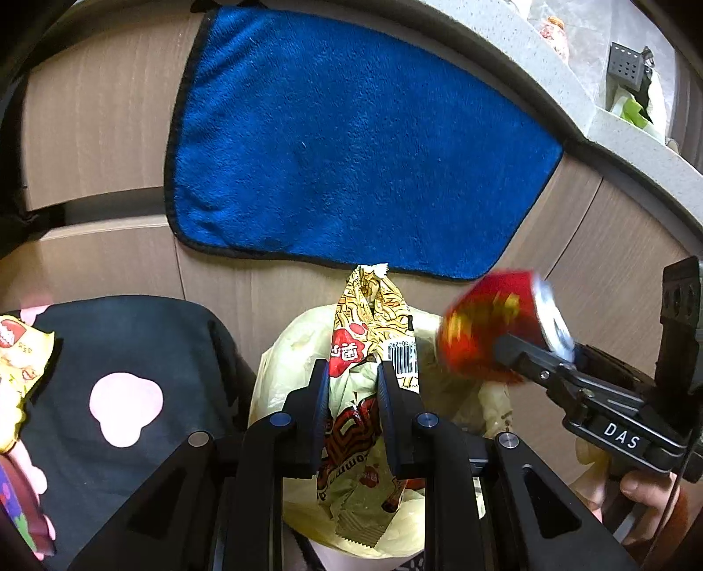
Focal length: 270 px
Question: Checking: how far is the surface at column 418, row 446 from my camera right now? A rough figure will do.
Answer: Depth: 68 mm.

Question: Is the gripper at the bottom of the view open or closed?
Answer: It is mostly closed, with its fingers around a snack wrapper.

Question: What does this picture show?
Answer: It shows two black grippers holding a snack wrapper and a red can near a lined bin, in front of wood-look cabinets.

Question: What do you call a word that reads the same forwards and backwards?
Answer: It is called a palindrome.

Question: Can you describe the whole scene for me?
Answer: A black gripper holds a crumpled snack wrapper over a bin lined with a pale yellow bag, in front of wood-look cabinets with a blue cloth hanging on them. On the right, a second black gripper marked DAS holds a red can, with a person's hand partly visible below it. On the left is a dark fabric item with pale pink spots, with colorful packaging at the edge of the view.

